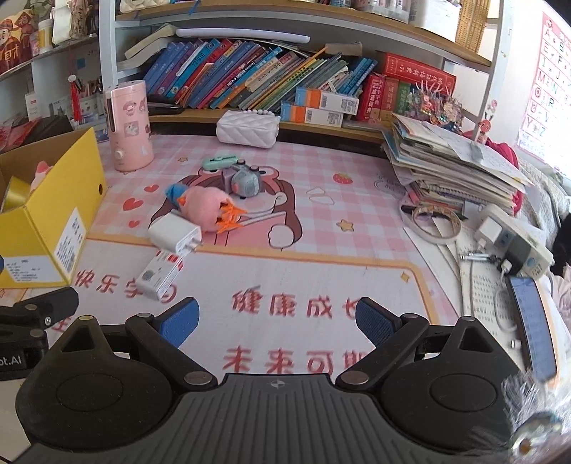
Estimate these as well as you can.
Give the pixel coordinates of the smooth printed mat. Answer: <286, 257>
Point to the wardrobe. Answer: No wardrobe in view, so I can't say.
